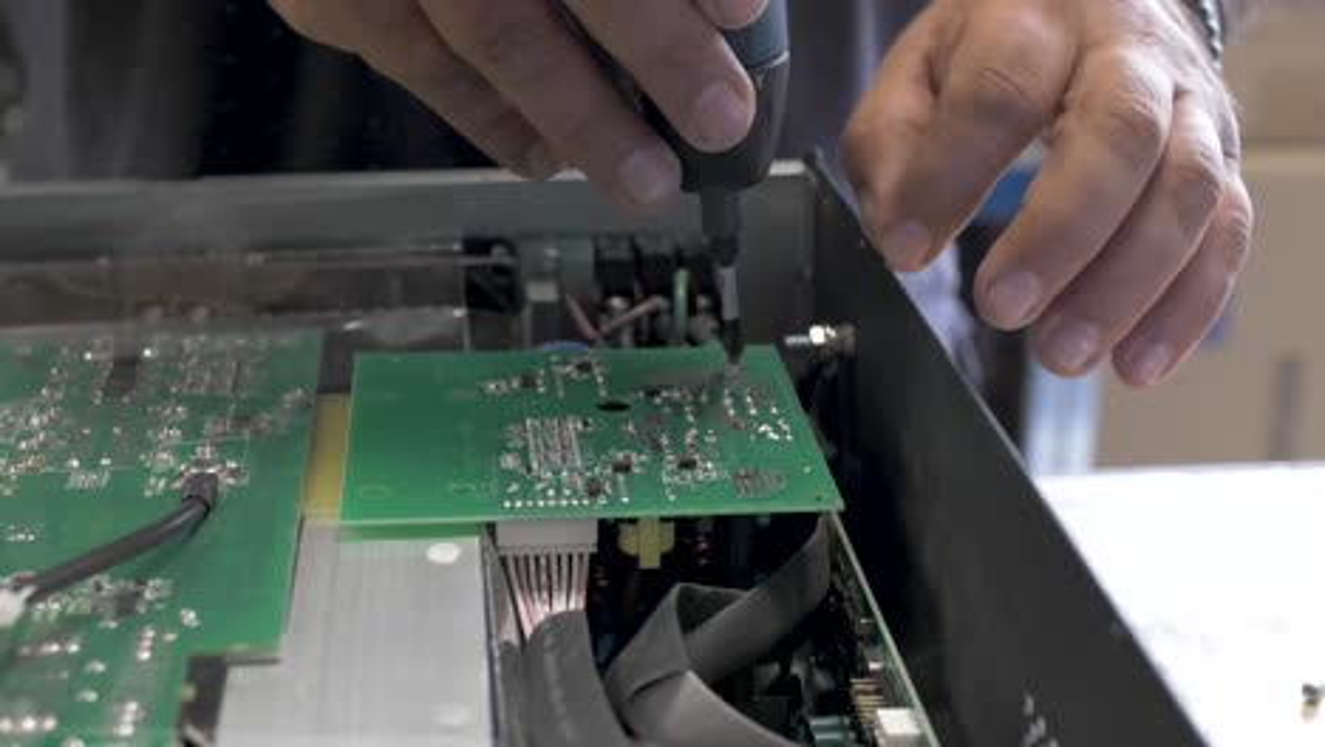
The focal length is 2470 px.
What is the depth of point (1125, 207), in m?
0.635
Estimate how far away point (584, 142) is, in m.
0.636
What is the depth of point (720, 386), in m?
0.693
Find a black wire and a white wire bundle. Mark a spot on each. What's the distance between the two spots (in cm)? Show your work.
Black wire: at (131, 541), depth ≈ 60.2 cm
White wire bundle: at (547, 584), depth ≈ 62.8 cm
Gap across the image ≈ 10.1 cm
Depth gap = 62.8 - 60.2 = 2.6 cm
Total distance = sqrt(gap across the image^2 + depth gap^2) = sqrt(10.1^2 + 2.6^2) = 10.4 cm
